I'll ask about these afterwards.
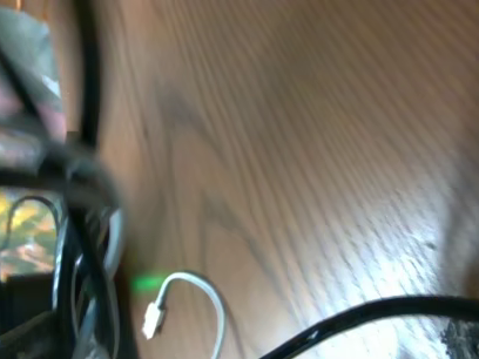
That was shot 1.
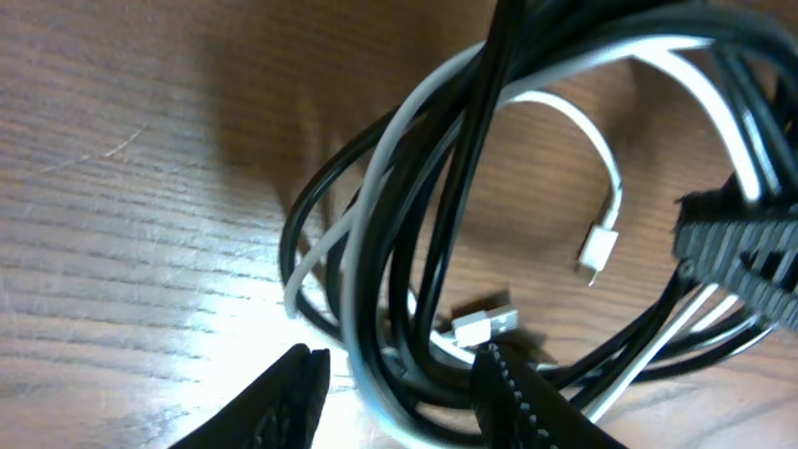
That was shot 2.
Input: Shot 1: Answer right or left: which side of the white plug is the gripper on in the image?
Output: right
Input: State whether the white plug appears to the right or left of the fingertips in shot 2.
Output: right
